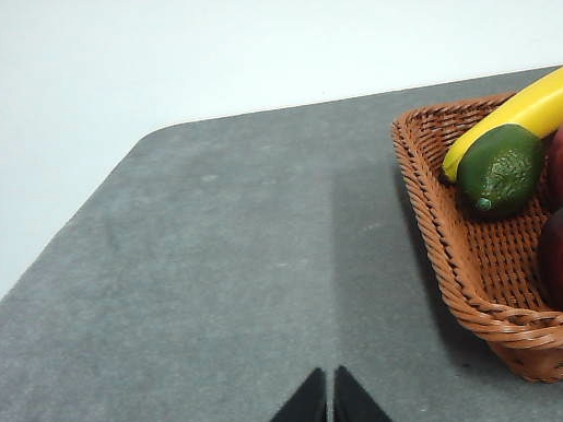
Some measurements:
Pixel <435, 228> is 6.1 centimetres above the work surface.
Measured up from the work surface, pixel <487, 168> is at 5.6 centimetres.
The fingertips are 11.4 centimetres off the work surface.
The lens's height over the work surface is 20.8 centimetres.
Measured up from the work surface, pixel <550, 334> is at 6.0 centimetres.
